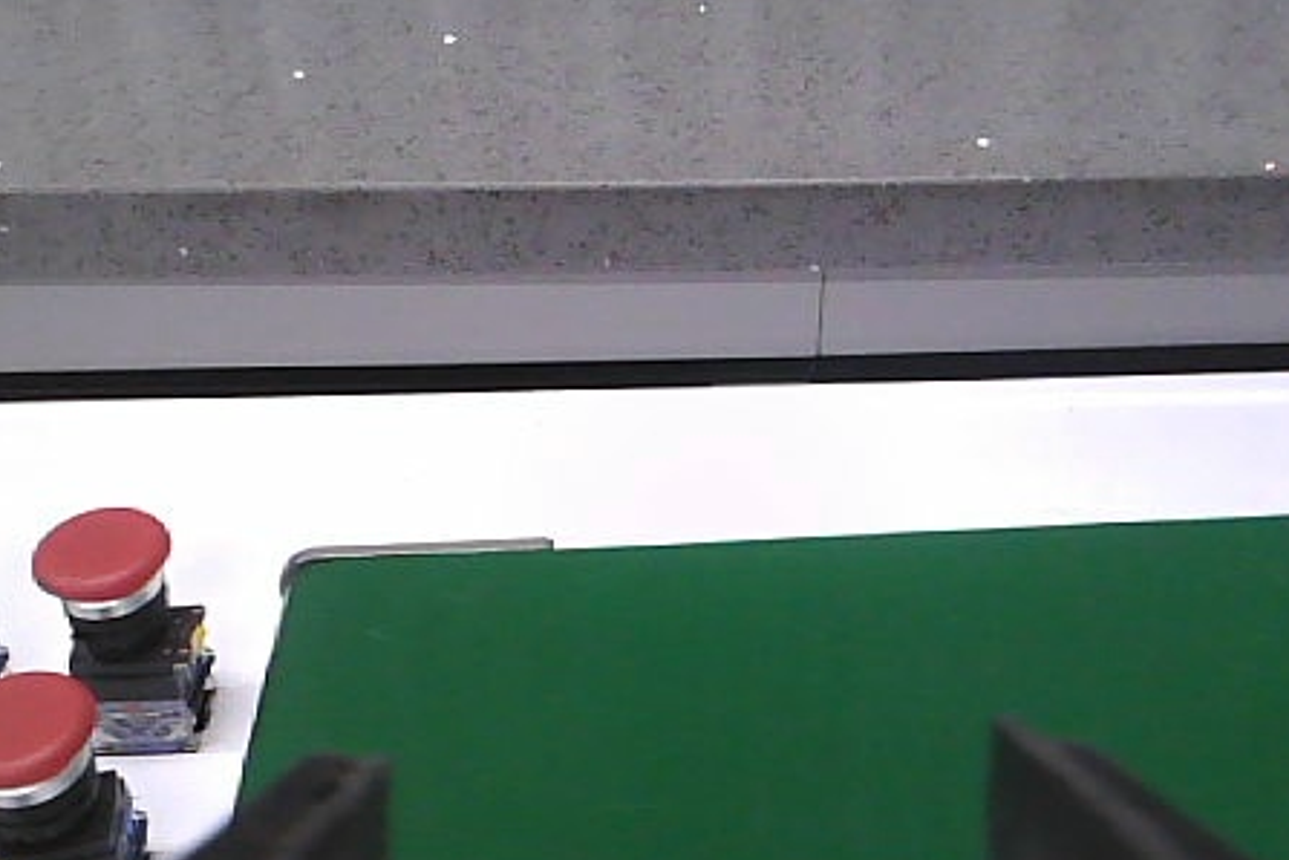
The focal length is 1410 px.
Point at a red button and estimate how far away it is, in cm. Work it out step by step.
Position in the image: (108, 552)
Edge pixels: (36, 555), (165, 555)
Apparent size = 165 − 36 = 129 px
Actual size ≈ 3.6 cm
Distance from the camera = focal length × actual size / apparent size = 1410 × 3.6 / 129 = 39.3 cm
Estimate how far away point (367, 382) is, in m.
0.613
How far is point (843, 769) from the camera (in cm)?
35.4
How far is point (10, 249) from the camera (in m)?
0.563
